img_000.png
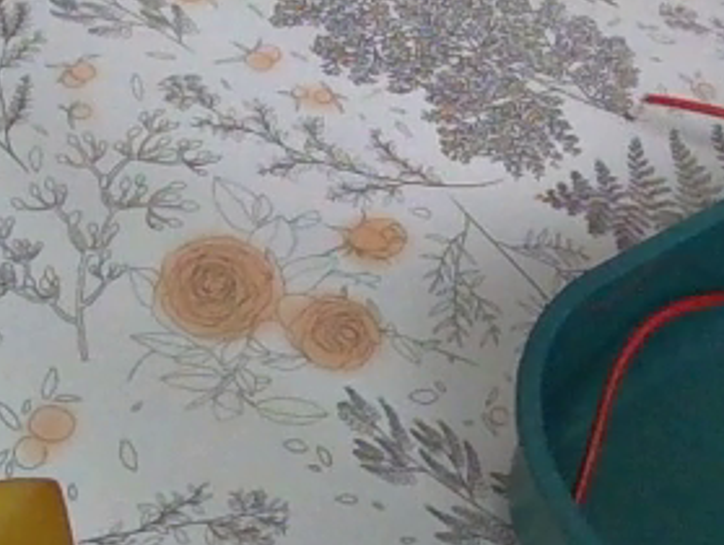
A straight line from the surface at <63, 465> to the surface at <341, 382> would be 3.3 in long.
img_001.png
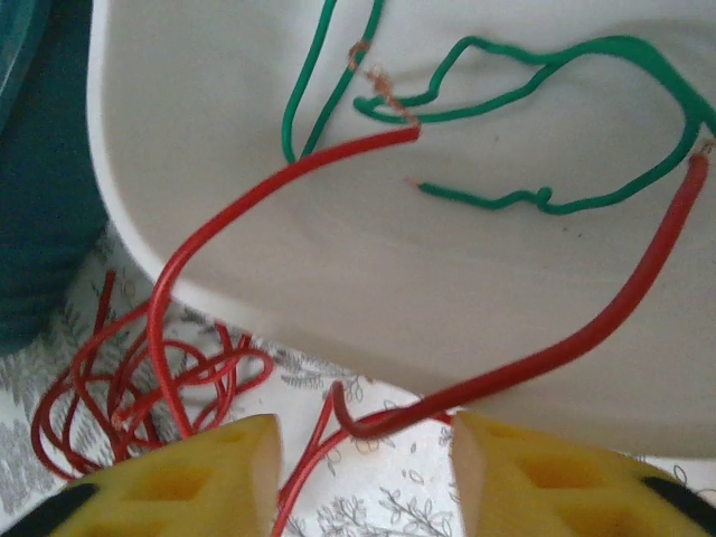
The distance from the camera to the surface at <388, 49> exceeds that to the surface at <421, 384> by 2.6 in.
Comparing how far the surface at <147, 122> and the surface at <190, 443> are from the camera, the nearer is the surface at <190, 443>.
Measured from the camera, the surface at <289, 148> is 5.7 in away.
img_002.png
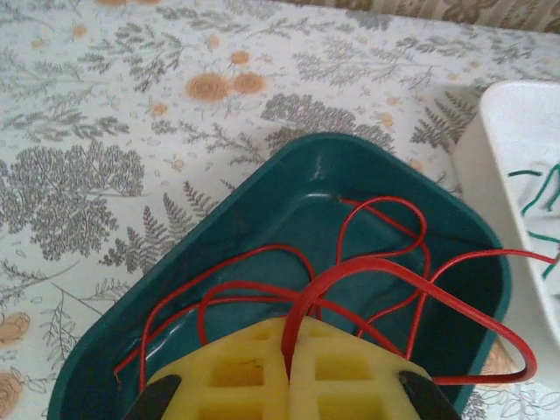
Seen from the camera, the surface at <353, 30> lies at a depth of 15.7 in.
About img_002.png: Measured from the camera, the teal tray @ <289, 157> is 9.0 in away.
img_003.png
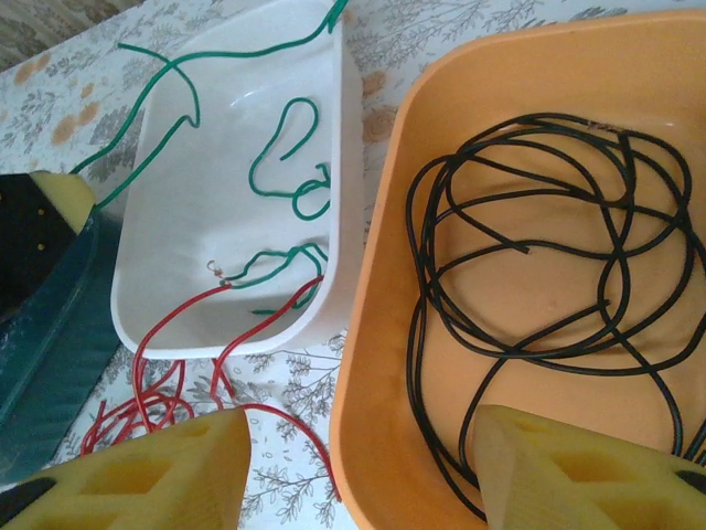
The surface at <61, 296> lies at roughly 15.6 in from the camera.
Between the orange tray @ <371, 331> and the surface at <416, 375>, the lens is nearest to the orange tray @ <371, 331>.
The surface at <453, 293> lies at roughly 9.7 in from the camera.
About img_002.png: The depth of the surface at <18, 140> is 11.3 in.
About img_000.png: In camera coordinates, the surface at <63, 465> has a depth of 11.5 in.
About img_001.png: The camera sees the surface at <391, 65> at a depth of 5.4 in.
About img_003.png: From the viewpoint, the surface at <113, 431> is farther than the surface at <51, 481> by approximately 10.3 in.
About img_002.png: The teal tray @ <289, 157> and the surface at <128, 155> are 5.9 in apart.
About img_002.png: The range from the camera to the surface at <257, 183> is 8.4 in.
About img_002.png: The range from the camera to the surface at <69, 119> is 11.9 in.
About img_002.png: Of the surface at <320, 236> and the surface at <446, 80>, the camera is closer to the surface at <320, 236>.
